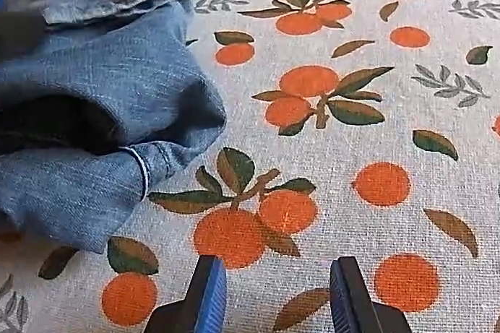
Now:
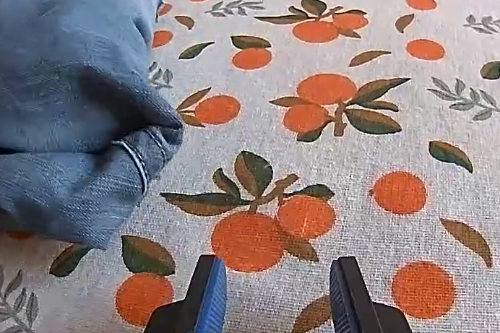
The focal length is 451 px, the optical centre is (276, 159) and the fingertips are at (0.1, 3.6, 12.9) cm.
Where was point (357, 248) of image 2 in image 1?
[339, 241]
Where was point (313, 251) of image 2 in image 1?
[295, 246]
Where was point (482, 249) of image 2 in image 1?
[467, 239]
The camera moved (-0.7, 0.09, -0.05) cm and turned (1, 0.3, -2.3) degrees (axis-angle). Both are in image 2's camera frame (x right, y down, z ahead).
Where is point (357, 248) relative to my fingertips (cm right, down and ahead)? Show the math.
Match in image 1: (339, 241)
Lens distortion: small
With the camera's turn undone = (339, 241) rotated by (-1, -0.3, 2.3) degrees = (333, 252)
Parallax in x = 333 − 357 = -24 px
Pixels from centre = 333 − 276 = 57 px
Depth = (focal length × move right − pixels from centre × move ahead) ÷ parallax = (451 × (-0.7) − 57 × (-0.05)) ÷ (-24) = (-315.7 − (-2.85)) ÷ (-24) = -312.85 ÷ (-24) = 13.0 cm
Right of the camera = (x − centre x) × depth ÷ focal length = (357 − 276) × 13.0 ÷ 451 = 2.3 cm
Down from the camera = (y − centre y) × depth ÷ focal length = (248 − 159) × 13.0 ÷ 451 = 2.6 cm
Offset = (right, down, depth) − fingertips = (2.3, 2.6, 13.0) − (0.1, 3.6, 12.9) = (2.2, -1.0, 0.1) cm
Would closing now pinch that exact spot? maybe
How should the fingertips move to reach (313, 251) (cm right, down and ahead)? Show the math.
Match in image 1: (295, 246)
Lens distortion: small
With the camera's turn undone = (295, 246) rotated by (-1, -0.3, 2.3) degrees = (289, 255)
Parallax in x = 289 − 313 = -24 px
Pixels from centre = 289 − 276 = 13 px
Depth = (focal length × move right − pixels from centre × move ahead) ÷ parallax = (451 × (-0.7) − 13 × (-0.05)) ÷ (-24) = (-315.7 − (-0.65)) ÷ (-24) = -315.05 ÷ (-24) = 13.1 cm
Right of the camera = (x − centre x) × depth ÷ focal length = (313 − 276) × 13.1 ÷ 451 = 1.1 cm
Down from the camera = (y − centre y) × depth ÷ focal length = (251 − 159) × 13.1 ÷ 451 = 2.7 cm
Offset = (right, down, depth) − fingertips = (1.1, 2.7, 13.1) − (0.1, 3.6, 12.9) = (1.0, -0.9, 0.2) cm
Would closing now pinch that exact spot? yes
